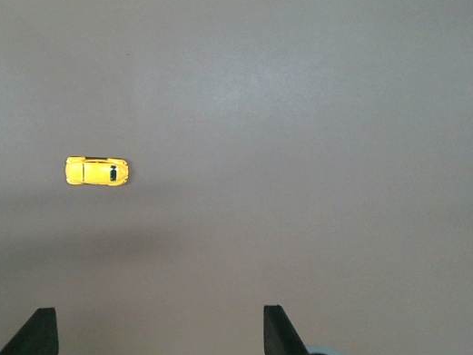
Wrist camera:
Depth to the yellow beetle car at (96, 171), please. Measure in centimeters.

57.0

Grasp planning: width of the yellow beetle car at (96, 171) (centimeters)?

4.5

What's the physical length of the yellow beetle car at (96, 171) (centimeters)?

10.2

